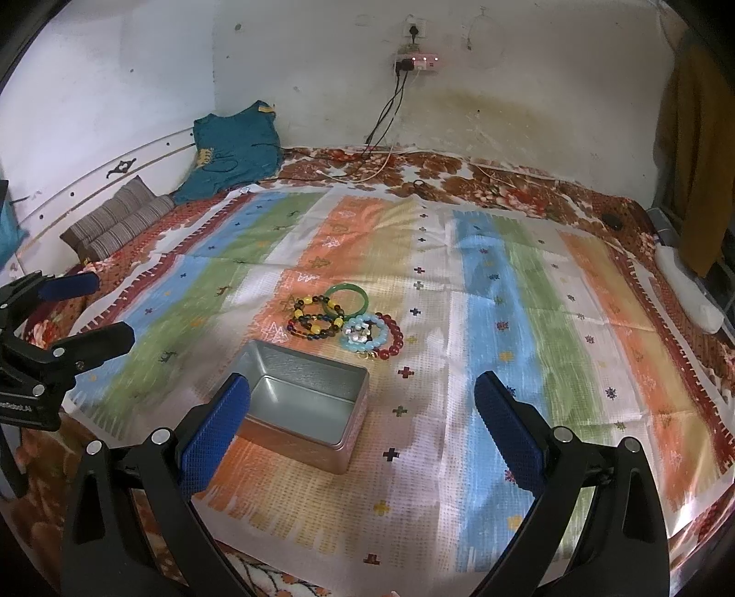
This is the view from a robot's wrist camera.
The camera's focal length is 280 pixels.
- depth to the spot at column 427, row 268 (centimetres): 51
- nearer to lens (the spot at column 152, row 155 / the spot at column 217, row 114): spot at column 152, row 155
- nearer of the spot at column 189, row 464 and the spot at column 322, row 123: spot at column 189, row 464
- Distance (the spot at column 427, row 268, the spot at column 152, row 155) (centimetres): 113
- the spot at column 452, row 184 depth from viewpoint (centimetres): 86
